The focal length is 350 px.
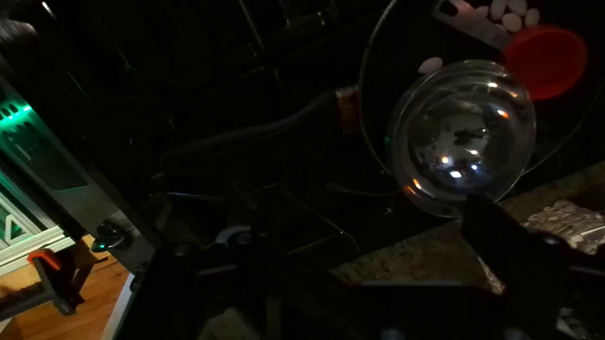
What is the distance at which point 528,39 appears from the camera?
0.223 metres

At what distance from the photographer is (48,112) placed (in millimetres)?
240

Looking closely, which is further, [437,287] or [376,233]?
[376,233]

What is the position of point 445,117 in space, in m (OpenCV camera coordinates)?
(0.098, -0.037, 0.241)

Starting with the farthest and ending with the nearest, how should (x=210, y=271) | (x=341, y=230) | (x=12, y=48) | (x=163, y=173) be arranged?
(x=341, y=230)
(x=163, y=173)
(x=12, y=48)
(x=210, y=271)

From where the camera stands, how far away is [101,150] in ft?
0.850

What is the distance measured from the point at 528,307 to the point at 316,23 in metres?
0.203

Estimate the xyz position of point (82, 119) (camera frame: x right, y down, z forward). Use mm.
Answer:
(-158, -37, 246)

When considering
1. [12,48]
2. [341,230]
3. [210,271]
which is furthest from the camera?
[341,230]

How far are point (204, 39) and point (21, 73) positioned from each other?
0.121 m

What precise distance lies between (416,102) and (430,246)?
0.181 meters

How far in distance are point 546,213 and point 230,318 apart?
0.437 m

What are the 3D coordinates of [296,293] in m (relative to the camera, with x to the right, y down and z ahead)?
(-0.002, 0.030, 0.085)

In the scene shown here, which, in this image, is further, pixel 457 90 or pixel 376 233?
pixel 376 233

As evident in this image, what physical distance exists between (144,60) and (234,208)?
0.134m

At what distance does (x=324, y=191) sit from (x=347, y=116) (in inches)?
3.16

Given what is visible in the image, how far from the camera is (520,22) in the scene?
0.225m

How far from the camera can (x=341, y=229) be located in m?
0.323

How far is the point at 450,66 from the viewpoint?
0.224 meters

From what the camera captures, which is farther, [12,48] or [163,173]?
[163,173]

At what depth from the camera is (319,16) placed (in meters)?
0.227

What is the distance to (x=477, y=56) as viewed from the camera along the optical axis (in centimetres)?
23.7

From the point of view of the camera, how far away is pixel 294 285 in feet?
0.284
